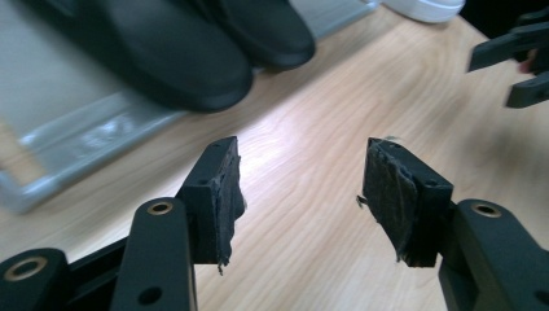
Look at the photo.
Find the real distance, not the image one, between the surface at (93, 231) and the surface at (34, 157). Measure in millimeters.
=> 63 millimeters
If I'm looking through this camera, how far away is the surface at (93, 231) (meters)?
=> 0.177 meters
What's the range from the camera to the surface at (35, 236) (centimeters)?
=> 16.6 centimeters
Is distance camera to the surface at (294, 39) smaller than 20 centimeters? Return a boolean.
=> False
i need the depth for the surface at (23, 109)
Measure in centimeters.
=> 19.4 centimeters
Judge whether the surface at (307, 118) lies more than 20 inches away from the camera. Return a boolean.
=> False
